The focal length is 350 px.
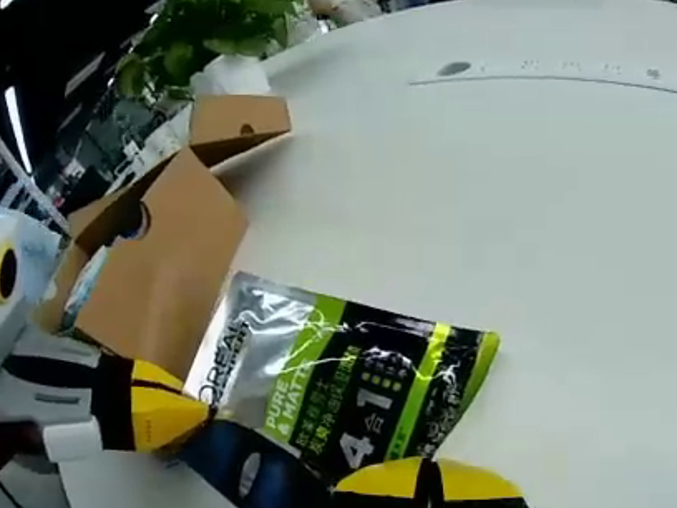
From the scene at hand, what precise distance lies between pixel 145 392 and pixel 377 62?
502 mm

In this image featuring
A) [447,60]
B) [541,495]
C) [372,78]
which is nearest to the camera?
[541,495]

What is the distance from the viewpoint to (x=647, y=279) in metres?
0.106

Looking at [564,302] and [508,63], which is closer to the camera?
[564,302]

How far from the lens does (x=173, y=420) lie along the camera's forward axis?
0.149 metres

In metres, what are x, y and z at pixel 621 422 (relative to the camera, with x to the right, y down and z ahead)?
(0.095, 0.058, 0.081)

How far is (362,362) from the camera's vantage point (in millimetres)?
137

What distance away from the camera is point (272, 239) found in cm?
26.0

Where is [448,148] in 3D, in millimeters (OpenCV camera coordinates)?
(75, -77, 233)

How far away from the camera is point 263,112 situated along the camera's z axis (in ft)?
1.060

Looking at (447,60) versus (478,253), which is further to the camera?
(447,60)

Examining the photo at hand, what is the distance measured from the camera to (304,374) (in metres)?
0.146

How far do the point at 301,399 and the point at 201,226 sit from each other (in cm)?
16.0

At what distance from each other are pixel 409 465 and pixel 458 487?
0.019m

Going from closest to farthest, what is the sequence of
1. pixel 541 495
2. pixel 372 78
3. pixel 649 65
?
pixel 541 495 < pixel 649 65 < pixel 372 78

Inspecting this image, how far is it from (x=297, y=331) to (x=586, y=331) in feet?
0.411

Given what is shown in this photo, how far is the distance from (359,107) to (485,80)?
13.8cm

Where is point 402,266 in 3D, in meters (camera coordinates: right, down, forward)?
(0.033, 0.007, 0.180)

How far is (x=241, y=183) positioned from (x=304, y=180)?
0.108 metres

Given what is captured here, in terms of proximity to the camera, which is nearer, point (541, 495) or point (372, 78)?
point (541, 495)

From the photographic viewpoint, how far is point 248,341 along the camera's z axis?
0.548 feet

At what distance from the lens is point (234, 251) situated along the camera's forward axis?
27.5 centimetres

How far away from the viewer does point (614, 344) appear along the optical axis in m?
0.099
